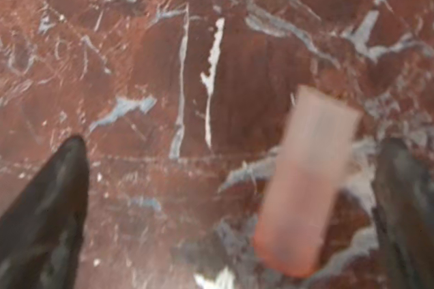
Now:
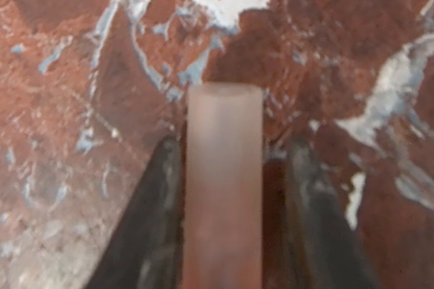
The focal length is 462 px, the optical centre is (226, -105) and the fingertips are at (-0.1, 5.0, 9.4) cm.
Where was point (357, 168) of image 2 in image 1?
[218, 15]
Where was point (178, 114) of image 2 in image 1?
out of view
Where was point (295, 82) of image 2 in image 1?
out of view
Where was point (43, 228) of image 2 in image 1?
[20, 85]
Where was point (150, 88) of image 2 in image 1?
out of view
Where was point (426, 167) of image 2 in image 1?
[266, 6]
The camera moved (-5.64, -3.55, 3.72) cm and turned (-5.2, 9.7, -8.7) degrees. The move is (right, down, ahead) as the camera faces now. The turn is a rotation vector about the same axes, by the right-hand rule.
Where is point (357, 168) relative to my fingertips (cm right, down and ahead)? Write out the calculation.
In image 1: (218, 15)
Lens distortion: small
Corrected for the turn = (218, 15) rotated by (5.2, -9.7, 8.7) degrees = (125, -35)
Parallax in x = 125 - 357 = -232 px
Pixels from centre = 125 - 226 = -101 px
Depth = (focal length * move right - pixels from centre * move ahead) / parallax = (462 * (-5.64) - (-101) * 3.72) / (-232) = (-2605.68 - (-375.72)) / (-232) = -2229.96 / (-232) = 9.6 cm
Right of the camera: about 2.7 cm
Down from the camera: about 5.3 cm
Offset = (right, down, depth) - fingertips = (2.7, 5.3, 9.6) - (-0.1, 5.0, 9.4) = (2.8, 0.3, 0.2) cm
Between the fingers? maybe
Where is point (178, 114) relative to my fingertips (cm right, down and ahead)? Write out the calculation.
In image 1: out of view, so can't triangulate
Depth by eye: about 10.1 cm
Right of the camera: about -1.0 cm
Down from the camera: about 4.5 cm
Offset = (right, down, depth) - fingertips = (-1.0, 4.5, 10.1) - (-0.1, 5.0, 9.4) = (-0.9, -0.5, 0.7) cm
Between the fingers? maybe
